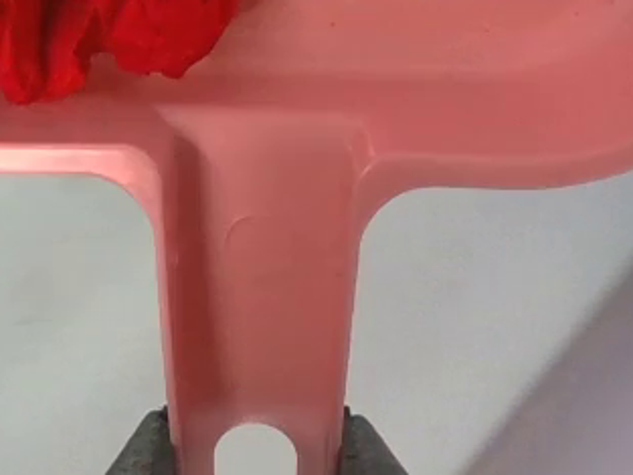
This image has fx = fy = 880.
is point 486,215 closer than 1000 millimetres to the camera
Yes.

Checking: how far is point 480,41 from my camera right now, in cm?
The depth is 13.5 centimetres.

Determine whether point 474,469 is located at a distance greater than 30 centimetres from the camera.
Yes.

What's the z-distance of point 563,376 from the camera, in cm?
Approximately 61.6 centimetres.

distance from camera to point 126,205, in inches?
The camera is 18.2 inches from point 126,205.

